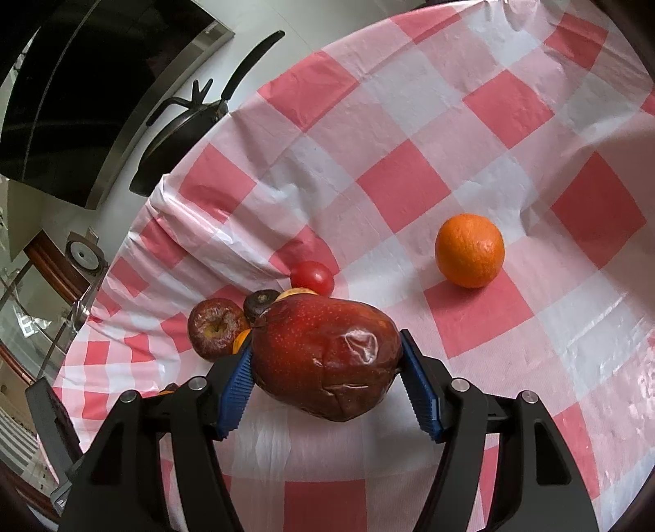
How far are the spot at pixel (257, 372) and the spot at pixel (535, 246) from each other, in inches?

Looks like 6.9 in.

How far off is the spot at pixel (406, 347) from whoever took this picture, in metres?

0.096 m, roughly.

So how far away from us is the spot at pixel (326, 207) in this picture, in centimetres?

Depth: 20.5 cm.

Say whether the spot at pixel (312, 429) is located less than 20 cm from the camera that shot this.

Yes

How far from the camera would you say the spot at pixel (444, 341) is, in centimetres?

It's roughly 12.9 cm from the lens.

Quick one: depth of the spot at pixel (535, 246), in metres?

Its depth is about 0.123 m.

